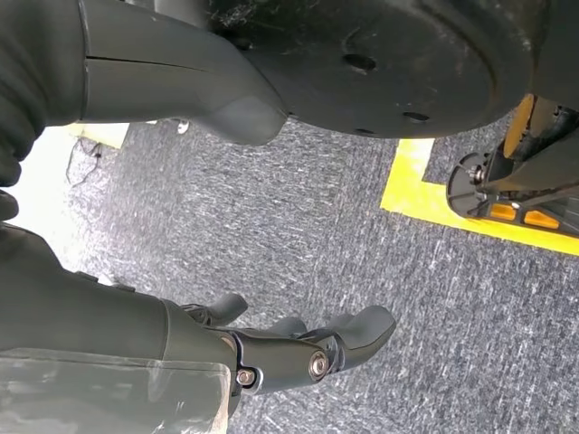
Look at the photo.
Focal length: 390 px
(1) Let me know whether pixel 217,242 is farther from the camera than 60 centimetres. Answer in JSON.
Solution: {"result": true}
